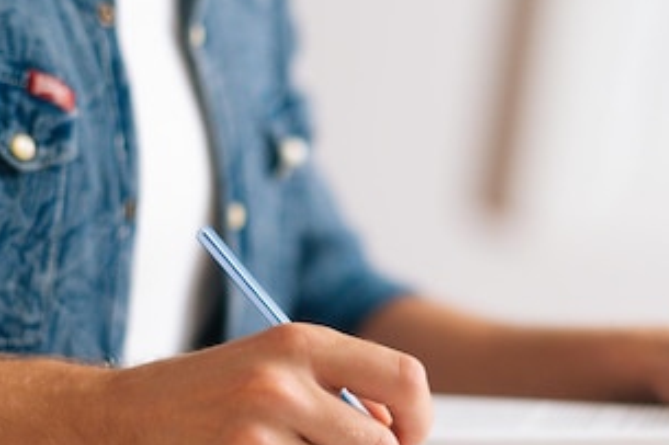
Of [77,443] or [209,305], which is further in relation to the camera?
[209,305]

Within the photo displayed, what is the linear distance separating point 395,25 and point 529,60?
19 centimetres

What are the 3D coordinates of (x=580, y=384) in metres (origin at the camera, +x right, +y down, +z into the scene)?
(0.19, 0.13, 1.28)

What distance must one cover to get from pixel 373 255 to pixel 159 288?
94cm

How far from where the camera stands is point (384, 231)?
2.26m

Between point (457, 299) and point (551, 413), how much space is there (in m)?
1.13

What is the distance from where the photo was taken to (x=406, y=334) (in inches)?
58.6

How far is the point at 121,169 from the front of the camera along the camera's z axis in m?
1.24

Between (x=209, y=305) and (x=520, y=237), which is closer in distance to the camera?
(x=209, y=305)

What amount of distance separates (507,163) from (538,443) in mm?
1338

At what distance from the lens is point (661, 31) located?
219 centimetres

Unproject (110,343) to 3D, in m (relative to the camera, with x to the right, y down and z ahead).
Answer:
(-0.17, 0.09, 1.25)

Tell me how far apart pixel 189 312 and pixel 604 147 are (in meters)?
0.98

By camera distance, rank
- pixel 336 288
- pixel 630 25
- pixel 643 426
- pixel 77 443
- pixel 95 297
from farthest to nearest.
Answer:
pixel 630 25 → pixel 336 288 → pixel 95 297 → pixel 643 426 → pixel 77 443

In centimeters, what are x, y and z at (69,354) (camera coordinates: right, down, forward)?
(-19, 10, 120)

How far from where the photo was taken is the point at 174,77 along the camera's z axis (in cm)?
137

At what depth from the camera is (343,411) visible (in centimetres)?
75

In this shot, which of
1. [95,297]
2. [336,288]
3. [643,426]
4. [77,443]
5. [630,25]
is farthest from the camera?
[630,25]

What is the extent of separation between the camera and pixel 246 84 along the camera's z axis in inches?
58.2

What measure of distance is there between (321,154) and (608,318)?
1.47 feet

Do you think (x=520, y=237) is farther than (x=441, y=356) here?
Yes

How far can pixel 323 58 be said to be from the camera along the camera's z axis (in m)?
2.26

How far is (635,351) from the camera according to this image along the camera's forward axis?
1.22m
